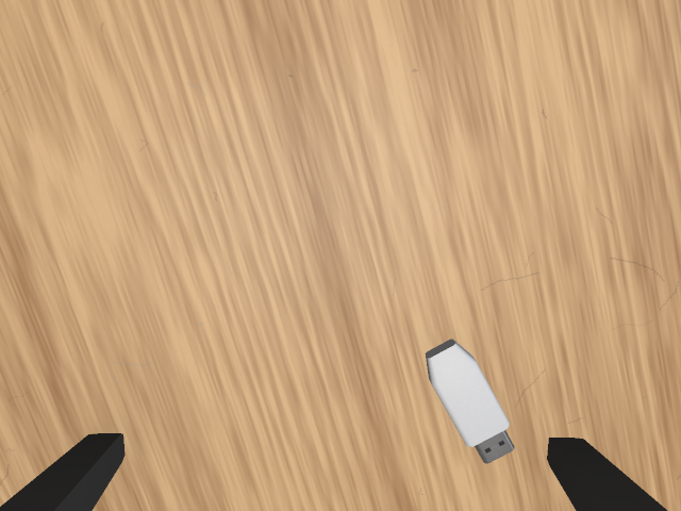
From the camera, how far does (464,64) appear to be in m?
0.118

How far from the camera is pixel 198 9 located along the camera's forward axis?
0.373ft

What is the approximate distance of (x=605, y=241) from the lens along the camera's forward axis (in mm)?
127

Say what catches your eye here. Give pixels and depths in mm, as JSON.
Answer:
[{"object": "plug", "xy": [468, 400], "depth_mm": 126}]

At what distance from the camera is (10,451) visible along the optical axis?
131 mm

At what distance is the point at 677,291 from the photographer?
130mm

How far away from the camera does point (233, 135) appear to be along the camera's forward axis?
119 millimetres

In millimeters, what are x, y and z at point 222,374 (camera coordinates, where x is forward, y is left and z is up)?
(129, 28, -28)

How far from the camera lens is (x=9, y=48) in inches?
4.48

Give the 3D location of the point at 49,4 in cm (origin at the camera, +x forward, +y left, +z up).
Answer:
(11.3, 5.9, 5.1)

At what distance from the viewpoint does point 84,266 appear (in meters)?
0.123

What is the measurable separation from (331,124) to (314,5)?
24mm

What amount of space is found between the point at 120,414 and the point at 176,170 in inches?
2.32
